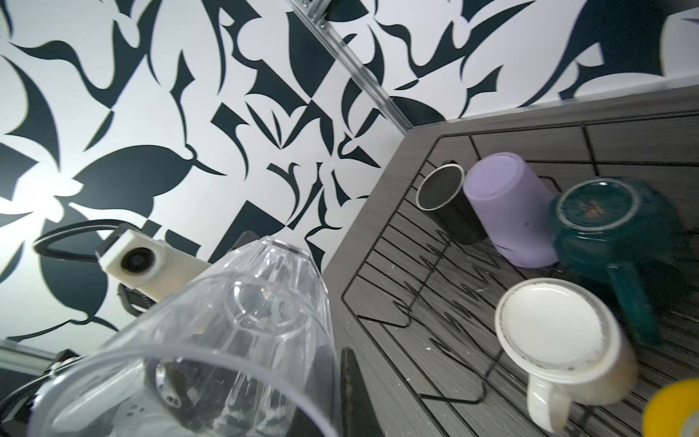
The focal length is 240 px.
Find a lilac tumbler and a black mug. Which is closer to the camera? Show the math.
Lilac tumbler: at (508, 195), depth ≈ 24.8 cm
Black mug: at (440, 197), depth ≈ 35.7 cm
Comparison: 24.8 < 35.7
Answer: lilac tumbler
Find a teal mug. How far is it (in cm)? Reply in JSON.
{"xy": [622, 237], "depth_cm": 18.3}
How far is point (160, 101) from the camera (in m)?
0.58
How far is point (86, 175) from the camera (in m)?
0.55
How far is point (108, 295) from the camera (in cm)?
60.5
